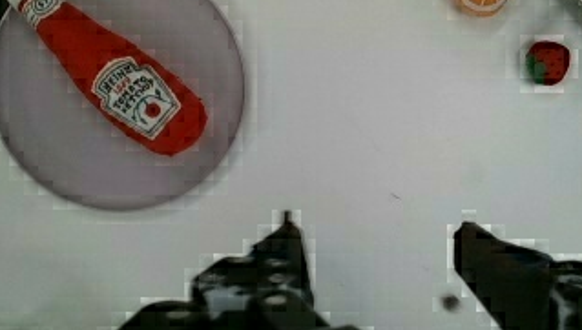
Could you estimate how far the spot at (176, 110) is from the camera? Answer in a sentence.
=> I'd estimate 17.8 inches.
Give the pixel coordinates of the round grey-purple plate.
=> (50, 179)
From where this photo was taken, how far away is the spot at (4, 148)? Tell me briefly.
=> Around 18.6 inches.
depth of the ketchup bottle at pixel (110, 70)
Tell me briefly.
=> About 17.6 inches from the camera.
